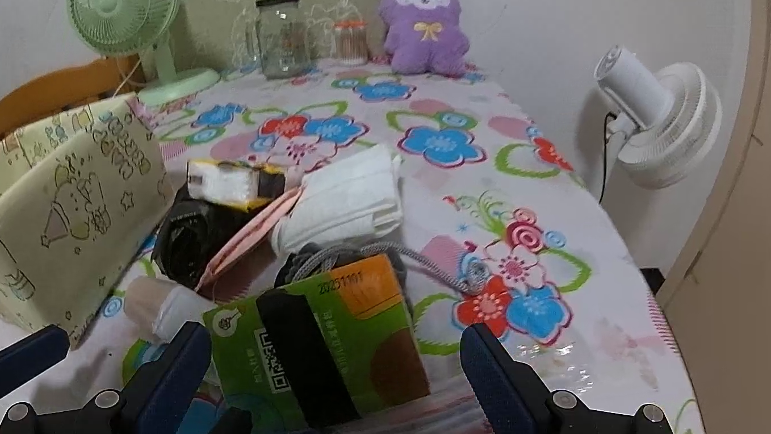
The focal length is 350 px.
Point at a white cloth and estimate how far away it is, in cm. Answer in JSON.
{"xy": [352, 200], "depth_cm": 17.8}
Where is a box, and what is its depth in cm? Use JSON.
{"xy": [358, 305], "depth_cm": 11.4}
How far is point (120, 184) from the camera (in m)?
0.198
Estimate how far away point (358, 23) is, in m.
0.501
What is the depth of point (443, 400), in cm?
12.5
